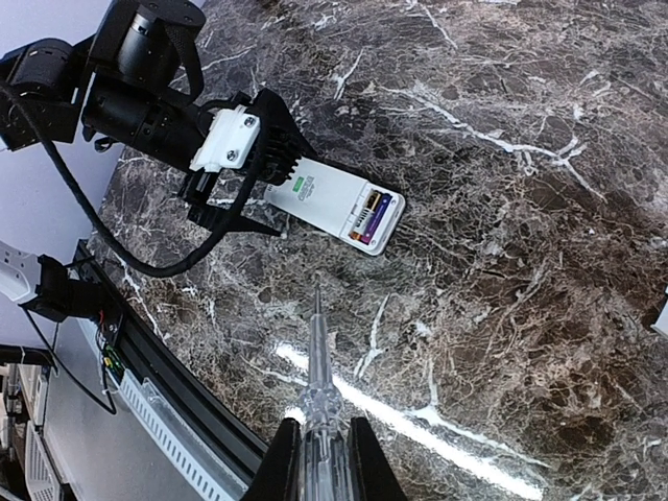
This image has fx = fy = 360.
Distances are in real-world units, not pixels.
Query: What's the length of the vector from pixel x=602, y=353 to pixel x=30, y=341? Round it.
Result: 38 inches
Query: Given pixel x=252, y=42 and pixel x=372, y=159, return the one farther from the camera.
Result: pixel x=252, y=42
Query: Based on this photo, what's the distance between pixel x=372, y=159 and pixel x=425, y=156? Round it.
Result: 2 inches
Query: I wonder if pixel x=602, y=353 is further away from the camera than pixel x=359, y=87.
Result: no
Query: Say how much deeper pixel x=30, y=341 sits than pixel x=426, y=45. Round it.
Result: 12 inches
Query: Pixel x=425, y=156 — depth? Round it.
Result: 11 inches
